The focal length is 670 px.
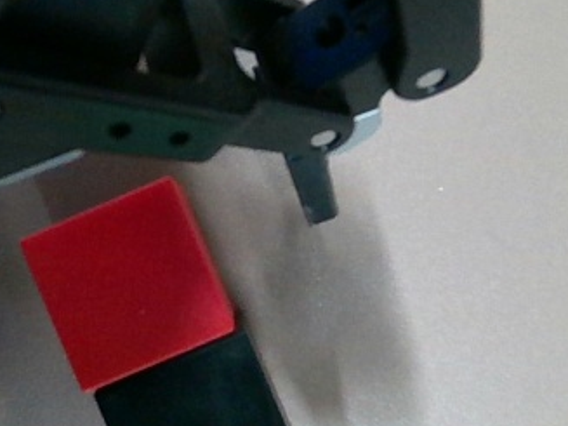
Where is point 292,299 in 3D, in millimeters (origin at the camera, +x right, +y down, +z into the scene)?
(2, 23, 181)

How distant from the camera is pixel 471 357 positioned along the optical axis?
0.606 feet

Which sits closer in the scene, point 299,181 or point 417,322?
point 299,181

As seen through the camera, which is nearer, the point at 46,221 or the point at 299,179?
the point at 299,179

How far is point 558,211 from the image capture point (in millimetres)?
190

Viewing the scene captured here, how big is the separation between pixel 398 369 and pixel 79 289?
0.294 feet

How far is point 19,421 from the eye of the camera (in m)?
0.170

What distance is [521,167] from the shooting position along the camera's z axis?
0.189 meters

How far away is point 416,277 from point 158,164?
0.076m

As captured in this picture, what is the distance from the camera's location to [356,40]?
0.111 meters

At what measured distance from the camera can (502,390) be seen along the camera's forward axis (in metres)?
0.185

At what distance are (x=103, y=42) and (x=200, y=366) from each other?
0.273ft

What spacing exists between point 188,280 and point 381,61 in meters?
0.061

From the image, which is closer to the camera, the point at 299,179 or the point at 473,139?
the point at 299,179

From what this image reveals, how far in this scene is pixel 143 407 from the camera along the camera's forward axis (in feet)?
0.466

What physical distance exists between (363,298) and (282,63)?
83 millimetres

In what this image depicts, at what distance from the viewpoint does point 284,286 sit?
0.592 feet

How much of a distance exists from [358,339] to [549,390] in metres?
0.054

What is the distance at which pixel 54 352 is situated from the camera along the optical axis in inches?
6.84

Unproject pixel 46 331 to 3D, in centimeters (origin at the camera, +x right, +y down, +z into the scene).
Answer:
(-6.4, 3.2, 17.4)

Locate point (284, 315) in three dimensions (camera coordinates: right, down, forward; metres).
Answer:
(0.000, 0.028, 0.180)
